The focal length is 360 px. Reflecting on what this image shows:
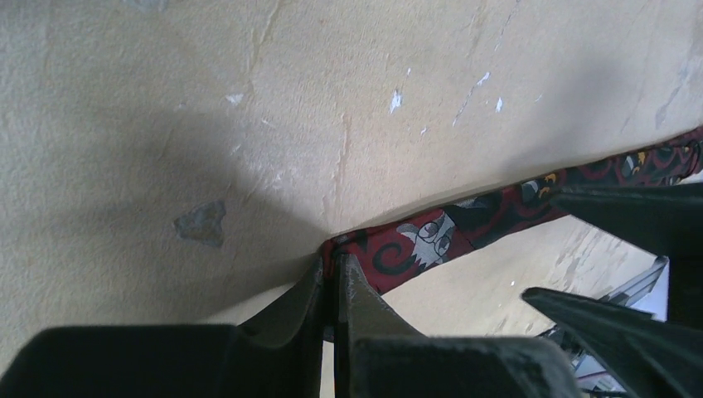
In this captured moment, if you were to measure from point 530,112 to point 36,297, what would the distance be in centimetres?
22.7

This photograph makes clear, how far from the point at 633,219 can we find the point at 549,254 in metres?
0.153

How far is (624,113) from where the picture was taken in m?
0.283

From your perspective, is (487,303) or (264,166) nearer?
(264,166)

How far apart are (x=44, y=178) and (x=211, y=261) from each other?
0.052 metres

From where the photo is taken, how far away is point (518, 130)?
20.2 centimetres

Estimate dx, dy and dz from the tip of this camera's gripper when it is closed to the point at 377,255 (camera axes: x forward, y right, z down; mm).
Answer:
(16, 17, 0)

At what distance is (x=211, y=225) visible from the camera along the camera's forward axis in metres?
0.117

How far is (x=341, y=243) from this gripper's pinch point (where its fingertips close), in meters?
0.008

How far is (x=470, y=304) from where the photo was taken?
25.6 centimetres

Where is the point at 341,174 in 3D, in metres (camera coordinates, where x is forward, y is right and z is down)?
(0.141, -0.006, -0.011)

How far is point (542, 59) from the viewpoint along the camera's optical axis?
18.8cm

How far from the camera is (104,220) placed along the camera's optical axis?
0.098 meters

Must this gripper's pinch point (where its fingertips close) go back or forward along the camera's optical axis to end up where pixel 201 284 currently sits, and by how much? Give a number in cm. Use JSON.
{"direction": "back", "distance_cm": 2.4}

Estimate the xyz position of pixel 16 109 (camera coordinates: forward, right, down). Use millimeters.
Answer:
(79, -76, -21)

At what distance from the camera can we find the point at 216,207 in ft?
0.380

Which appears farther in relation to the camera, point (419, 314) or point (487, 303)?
point (487, 303)

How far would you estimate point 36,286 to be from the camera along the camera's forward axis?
0.311ft

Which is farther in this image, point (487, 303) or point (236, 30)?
point (487, 303)

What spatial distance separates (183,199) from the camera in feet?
0.356

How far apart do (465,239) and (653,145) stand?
0.289 metres

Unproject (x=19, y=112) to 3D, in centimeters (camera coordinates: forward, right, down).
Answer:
(8.0, -7.6, -2.0)

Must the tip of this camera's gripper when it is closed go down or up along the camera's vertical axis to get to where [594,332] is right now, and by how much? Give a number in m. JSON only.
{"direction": "down", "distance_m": 0.029}

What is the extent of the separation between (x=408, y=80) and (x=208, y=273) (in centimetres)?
10.4

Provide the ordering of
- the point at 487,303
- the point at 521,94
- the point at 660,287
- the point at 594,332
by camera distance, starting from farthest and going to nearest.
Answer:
the point at 660,287
the point at 487,303
the point at 521,94
the point at 594,332

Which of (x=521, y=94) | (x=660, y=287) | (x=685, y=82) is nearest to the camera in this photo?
(x=521, y=94)

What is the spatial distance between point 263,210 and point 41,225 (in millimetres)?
60
